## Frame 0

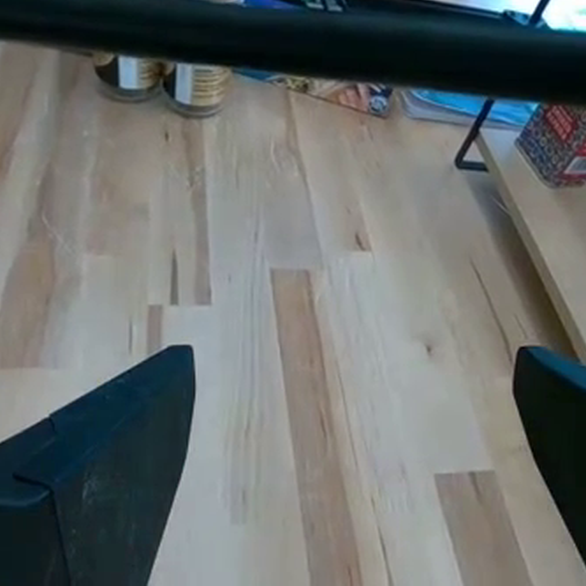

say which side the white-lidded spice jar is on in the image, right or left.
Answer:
left
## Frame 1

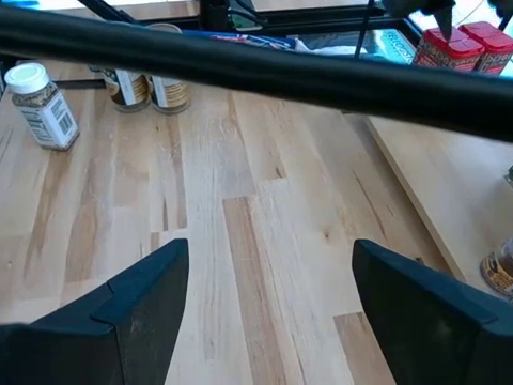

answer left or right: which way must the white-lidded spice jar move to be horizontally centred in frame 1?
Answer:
right
